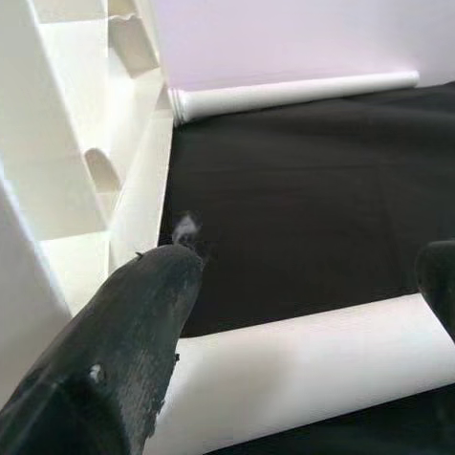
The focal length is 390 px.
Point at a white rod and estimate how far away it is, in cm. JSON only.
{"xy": [252, 382], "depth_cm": 13.6}
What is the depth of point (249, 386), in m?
0.14
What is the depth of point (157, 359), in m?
0.07
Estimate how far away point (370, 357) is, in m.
0.15
